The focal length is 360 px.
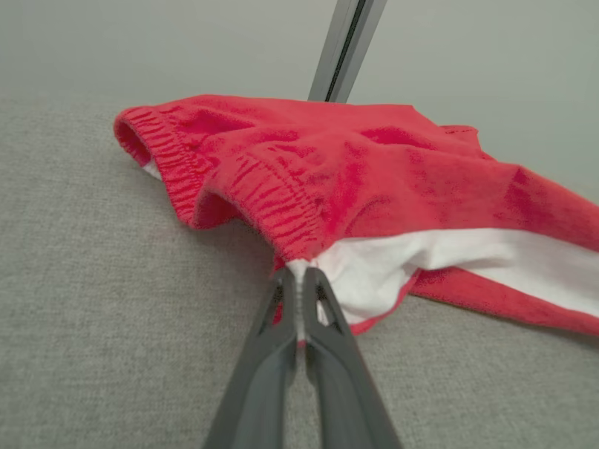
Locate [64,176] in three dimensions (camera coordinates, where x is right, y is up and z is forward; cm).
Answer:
(-11.5, 2.4, 18.2)

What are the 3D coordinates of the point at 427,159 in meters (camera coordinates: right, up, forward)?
(0.055, 0.028, 0.157)

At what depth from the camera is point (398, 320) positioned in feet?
0.540

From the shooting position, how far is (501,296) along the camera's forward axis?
180 mm

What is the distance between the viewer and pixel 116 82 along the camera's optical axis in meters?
0.547

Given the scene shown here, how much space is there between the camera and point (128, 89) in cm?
55.6

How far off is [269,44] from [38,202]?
45.8 centimetres

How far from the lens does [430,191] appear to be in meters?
0.161

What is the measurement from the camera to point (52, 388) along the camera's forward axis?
110 mm

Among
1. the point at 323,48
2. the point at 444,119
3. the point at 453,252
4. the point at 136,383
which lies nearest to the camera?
the point at 136,383

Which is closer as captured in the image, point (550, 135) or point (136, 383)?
point (136, 383)

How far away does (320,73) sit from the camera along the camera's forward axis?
0.584 m

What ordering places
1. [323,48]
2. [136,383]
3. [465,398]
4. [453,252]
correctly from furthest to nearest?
[323,48] > [453,252] > [465,398] > [136,383]

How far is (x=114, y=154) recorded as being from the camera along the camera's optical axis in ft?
0.674

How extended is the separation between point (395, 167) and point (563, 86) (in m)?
0.684

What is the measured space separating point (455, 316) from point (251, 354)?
0.135 metres

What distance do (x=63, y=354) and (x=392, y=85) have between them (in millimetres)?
609

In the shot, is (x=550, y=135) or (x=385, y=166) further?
(x=550, y=135)

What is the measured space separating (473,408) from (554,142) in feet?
2.556

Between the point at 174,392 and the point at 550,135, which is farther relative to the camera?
the point at 550,135

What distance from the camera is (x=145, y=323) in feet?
0.437

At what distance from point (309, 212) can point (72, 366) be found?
0.306ft

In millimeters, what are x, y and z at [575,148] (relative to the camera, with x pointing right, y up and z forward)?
(576, 160, 746)
